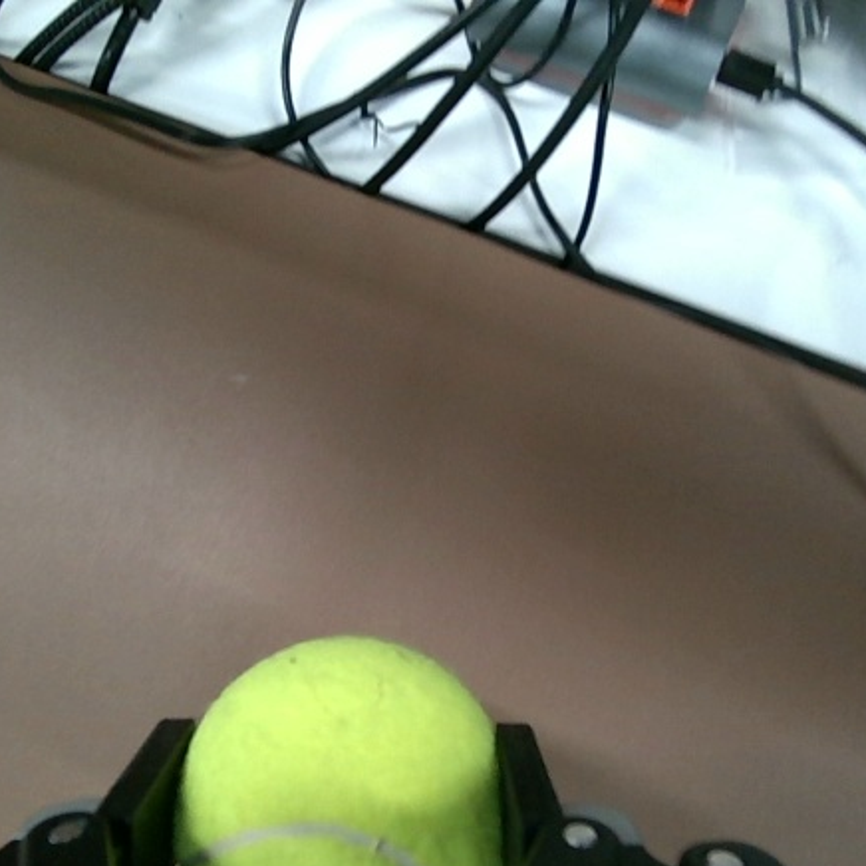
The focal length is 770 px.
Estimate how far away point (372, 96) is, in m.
0.290
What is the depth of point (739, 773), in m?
0.235
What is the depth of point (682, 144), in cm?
29.2
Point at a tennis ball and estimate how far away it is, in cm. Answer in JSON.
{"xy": [340, 829], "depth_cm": 12.1}
